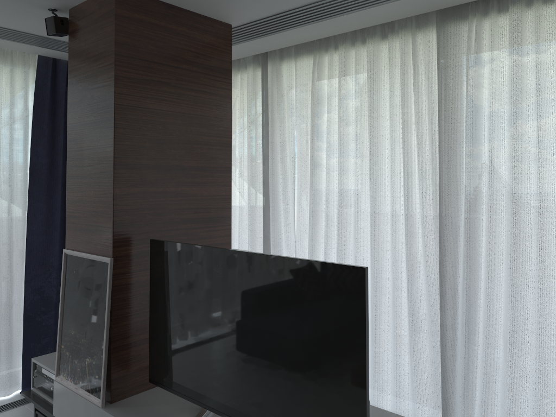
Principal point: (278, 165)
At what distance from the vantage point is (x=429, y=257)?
2836mm

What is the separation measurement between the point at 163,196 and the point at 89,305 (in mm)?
659

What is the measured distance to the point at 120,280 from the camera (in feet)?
7.77

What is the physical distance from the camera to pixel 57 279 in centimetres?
382

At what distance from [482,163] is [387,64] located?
89cm

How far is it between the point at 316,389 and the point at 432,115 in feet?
5.77

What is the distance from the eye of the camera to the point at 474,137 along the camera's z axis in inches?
103

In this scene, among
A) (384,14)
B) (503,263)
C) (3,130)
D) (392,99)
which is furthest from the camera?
(3,130)

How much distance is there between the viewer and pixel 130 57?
95.9 inches

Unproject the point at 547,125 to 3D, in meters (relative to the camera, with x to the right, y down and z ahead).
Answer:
(1.37, -0.20, 2.45)

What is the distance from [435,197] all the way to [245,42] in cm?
164

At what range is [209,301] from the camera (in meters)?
2.08

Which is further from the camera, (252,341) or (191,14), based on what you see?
(191,14)

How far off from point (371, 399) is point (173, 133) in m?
2.09

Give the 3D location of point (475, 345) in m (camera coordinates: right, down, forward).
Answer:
(1.09, 0.99, 2.64)

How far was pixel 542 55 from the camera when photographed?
2.45m

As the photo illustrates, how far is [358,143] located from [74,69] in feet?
5.85

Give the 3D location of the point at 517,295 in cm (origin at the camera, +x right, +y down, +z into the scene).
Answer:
(123, 67, 248)

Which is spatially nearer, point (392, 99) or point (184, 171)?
point (184, 171)

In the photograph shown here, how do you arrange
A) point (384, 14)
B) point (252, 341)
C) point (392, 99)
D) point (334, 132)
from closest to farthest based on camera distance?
1. point (252, 341)
2. point (384, 14)
3. point (392, 99)
4. point (334, 132)

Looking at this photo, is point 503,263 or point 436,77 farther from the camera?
point 436,77

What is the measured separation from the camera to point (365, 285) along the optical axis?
1579 mm

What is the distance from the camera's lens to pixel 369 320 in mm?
3138
